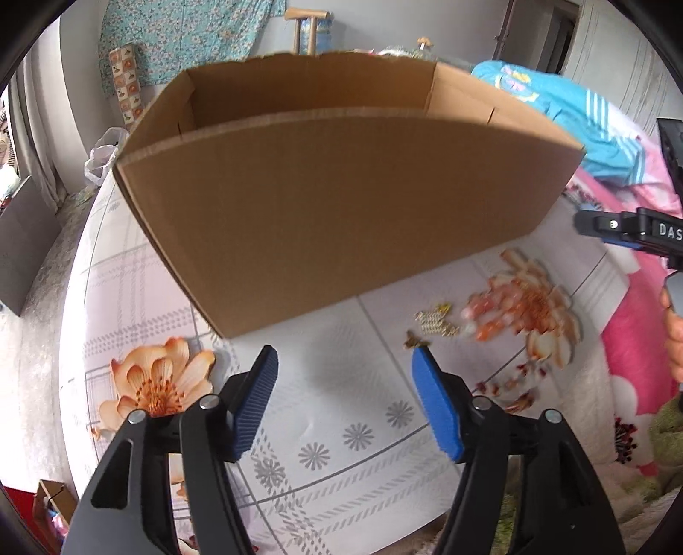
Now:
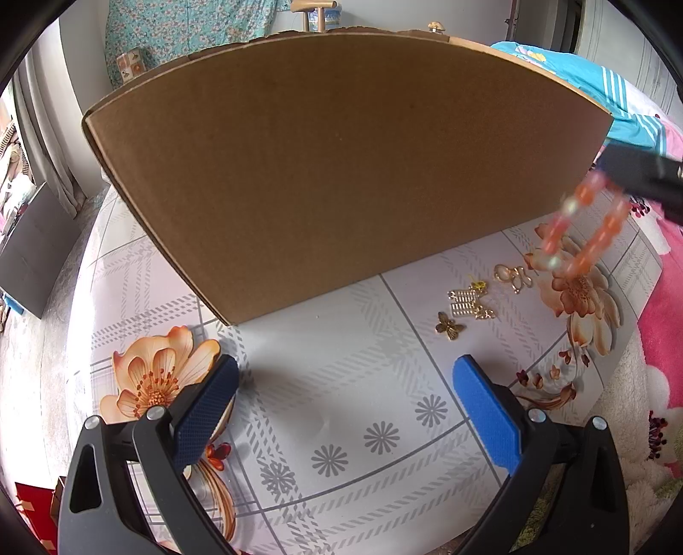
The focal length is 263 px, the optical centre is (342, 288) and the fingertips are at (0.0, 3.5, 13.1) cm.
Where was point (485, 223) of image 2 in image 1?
[454, 252]
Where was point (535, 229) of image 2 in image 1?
[501, 254]
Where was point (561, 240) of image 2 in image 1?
[526, 264]
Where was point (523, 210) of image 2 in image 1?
[491, 237]
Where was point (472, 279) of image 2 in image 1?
[438, 302]
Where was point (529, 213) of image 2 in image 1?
[497, 239]
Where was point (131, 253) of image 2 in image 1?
[125, 264]
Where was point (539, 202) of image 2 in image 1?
[507, 229]
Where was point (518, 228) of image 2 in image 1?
[485, 253]
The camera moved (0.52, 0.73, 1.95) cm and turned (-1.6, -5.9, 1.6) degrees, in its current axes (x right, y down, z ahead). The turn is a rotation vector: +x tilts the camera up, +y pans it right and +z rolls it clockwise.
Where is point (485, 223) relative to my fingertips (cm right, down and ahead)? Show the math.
Same point in image 1: (454, 252)
Lens distortion: too large to triangulate
Depth ≈ 13.9 cm
Right of the camera ≈ 8.7 cm
Down from the camera ≈ -3.9 cm
From the fingertips = (right, down, depth) - fingertips = (8.7, -3.9, 13.9) - (0.0, 3.5, 13.1) = (8.7, -7.4, 0.8) cm
If I closed now, would that point be between the fingertips? no
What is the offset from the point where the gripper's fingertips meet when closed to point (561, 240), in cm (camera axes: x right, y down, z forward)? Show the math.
Same point in image 1: (526, 264)
Lens distortion: too large to triangulate
Depth ≈ 15.8 cm
Right of the camera ≈ 18.1 cm
Down from the camera ≈ -3.9 cm
From the fingertips = (right, down, depth) - fingertips = (18.1, -3.9, 15.8) - (0.0, 3.5, 13.1) = (18.1, -7.4, 2.7) cm
If I closed now, would that point be between the fingertips? no
